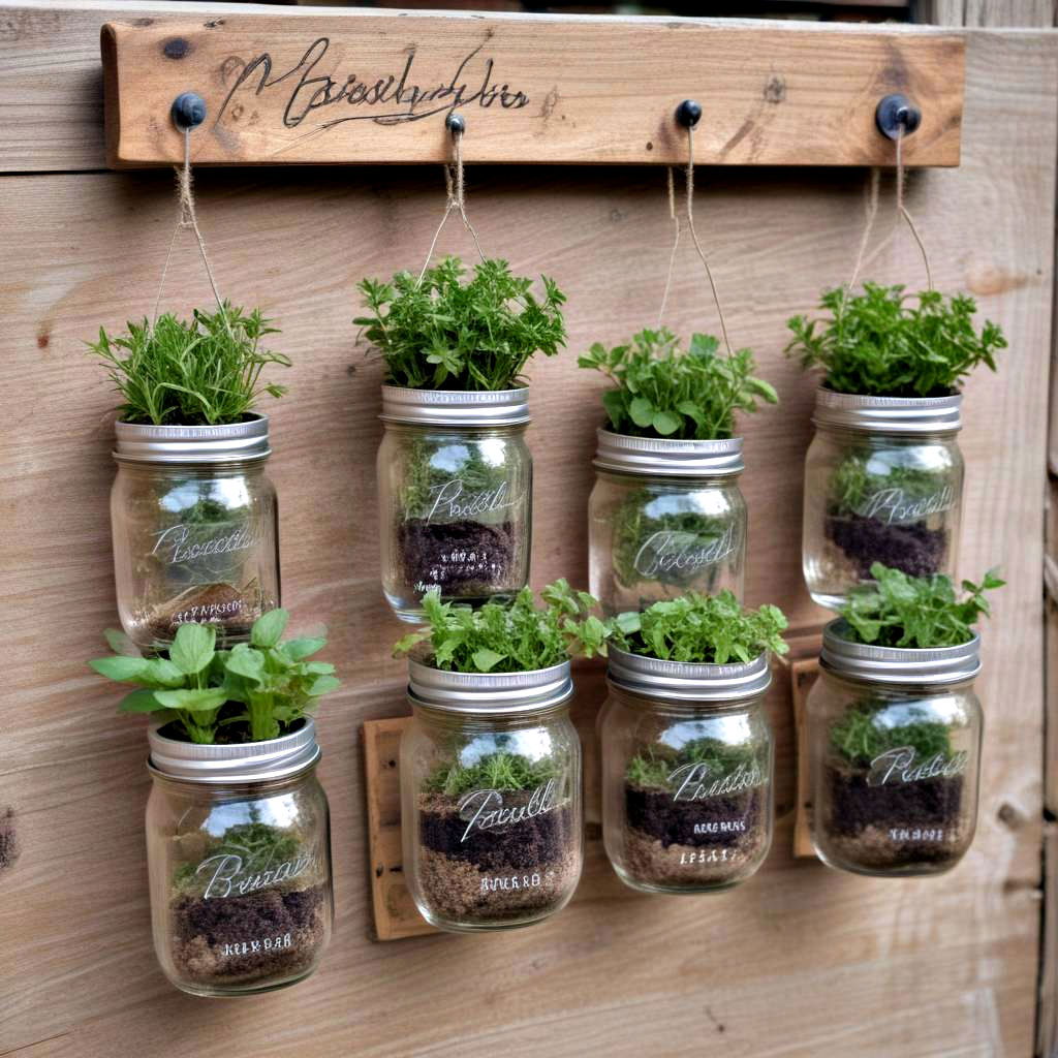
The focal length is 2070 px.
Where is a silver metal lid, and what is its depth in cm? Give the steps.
Position in the image: (234, 756)
Endpoints: (149, 760), (318, 754)
Span in the image = √((318 - 149)² + (760 - 754)²) = 169 px
Actual span ≈ 7.8 cm
Depth = focal length · actual span / span in the image = 2070 · 7.8 / 169 = 95.5 cm
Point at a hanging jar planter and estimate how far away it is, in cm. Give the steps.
Position in the image: (235, 806)
Endpoints: (210, 625), (248, 994)
Span in the image = √((248 - 210)² + (994 - 625)²) = 371 px
Actual span ≈ 17.1 cm
Depth = focal length · actual span / span in the image = 2070 · 17.1 / 371 = 95.4 cm
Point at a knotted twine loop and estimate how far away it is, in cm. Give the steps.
Position in the image: (692, 239)
Endpoints: (688, 127), (728, 353)
Span in the image = √((728 - 688)² + (353 - 127)²) = 230 px
Actual span ≈ 11.9 cm
Depth = focal length · actual span / span in the image = 2070 · 11.9 / 230 = 107.1 cm
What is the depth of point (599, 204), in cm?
108.3
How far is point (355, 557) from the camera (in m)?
1.06
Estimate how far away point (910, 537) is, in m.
1.08
